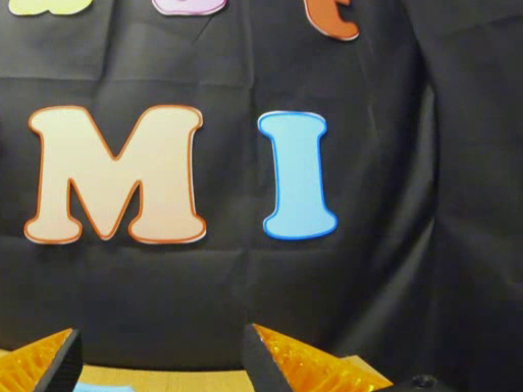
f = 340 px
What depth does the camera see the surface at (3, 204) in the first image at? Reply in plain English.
The camera sees the surface at (3, 204) in the first image at a depth of 48.2 cm.
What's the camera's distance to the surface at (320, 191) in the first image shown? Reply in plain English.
The camera sees the surface at (320, 191) in the first image shown at a depth of 70.8 cm.
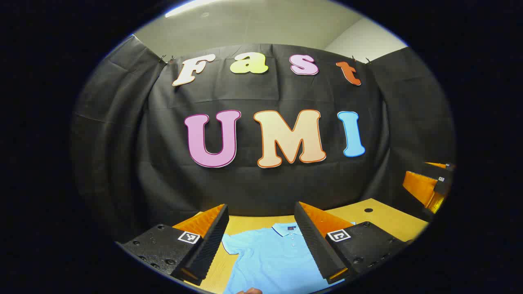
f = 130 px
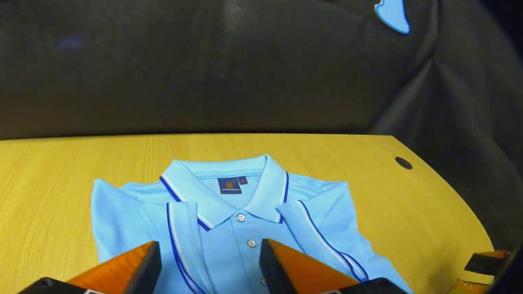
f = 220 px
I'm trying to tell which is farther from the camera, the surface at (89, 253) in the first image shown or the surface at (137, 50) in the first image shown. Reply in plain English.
Ranking the surface at (89, 253) in the first image shown and the surface at (137, 50) in the first image shown by depth, the farther comes out as the surface at (137, 50) in the first image shown.
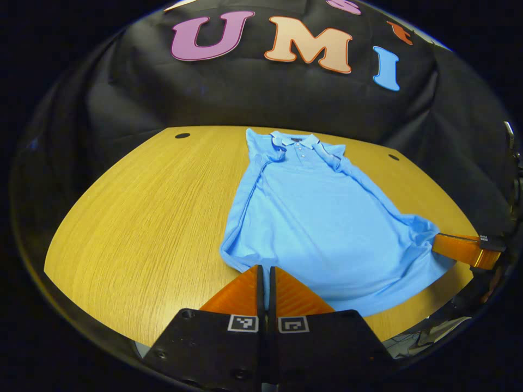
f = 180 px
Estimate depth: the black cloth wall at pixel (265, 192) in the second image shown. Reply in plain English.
The camera is separated from the black cloth wall at pixel (265, 192) in the second image shown by 59.1 cm.
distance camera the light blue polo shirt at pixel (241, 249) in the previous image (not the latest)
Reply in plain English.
The camera sees the light blue polo shirt at pixel (241, 249) in the previous image (not the latest) at a depth of 18.4 cm.
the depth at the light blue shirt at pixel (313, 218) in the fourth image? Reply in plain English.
Measured from the camera, the light blue shirt at pixel (313, 218) in the fourth image is 26.2 cm away.
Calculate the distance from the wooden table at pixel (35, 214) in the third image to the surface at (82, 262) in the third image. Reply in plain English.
The Euclidean distance from the wooden table at pixel (35, 214) in the third image to the surface at (82, 262) in the third image measures 9.6 cm.
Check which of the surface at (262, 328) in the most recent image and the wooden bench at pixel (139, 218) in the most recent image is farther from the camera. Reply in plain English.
Of the surface at (262, 328) in the most recent image and the wooden bench at pixel (139, 218) in the most recent image, the one farther from the camera is the wooden bench at pixel (139, 218) in the most recent image.
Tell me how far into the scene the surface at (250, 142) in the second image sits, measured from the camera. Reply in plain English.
The z-distance from the camera to the surface at (250, 142) in the second image is 59.9 cm.
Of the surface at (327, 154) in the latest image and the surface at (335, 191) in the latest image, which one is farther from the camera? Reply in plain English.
Of the pair the surface at (335, 191) in the latest image and the surface at (327, 154) in the latest image, the one farther out is the surface at (327, 154) in the latest image.
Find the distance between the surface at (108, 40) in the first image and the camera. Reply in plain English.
Relative to the camera, the surface at (108, 40) in the first image sits at a depth of 60.1 cm.
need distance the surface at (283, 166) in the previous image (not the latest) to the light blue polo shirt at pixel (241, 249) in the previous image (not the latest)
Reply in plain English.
The surface at (283, 166) in the previous image (not the latest) and the light blue polo shirt at pixel (241, 249) in the previous image (not the latest) sit about 16.8 cm from each other.
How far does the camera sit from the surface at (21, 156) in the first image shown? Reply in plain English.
The estimated depth of the surface at (21, 156) in the first image shown from the camera is 50.0 cm.
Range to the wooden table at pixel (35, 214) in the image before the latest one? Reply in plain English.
From the lens, the wooden table at pixel (35, 214) in the image before the latest one is about 13.0 cm away.
